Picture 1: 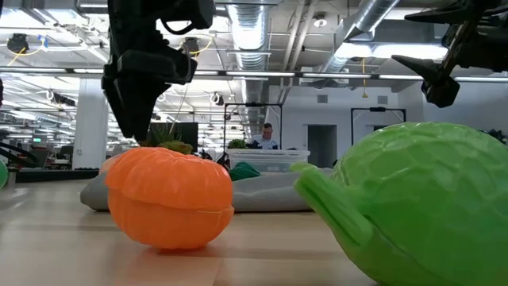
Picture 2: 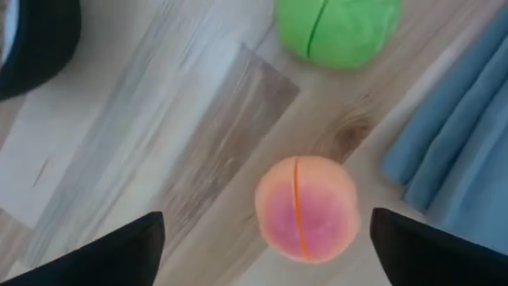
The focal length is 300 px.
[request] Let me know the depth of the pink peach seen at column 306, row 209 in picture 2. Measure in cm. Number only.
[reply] 13
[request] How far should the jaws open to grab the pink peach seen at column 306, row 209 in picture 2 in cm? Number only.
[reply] 5
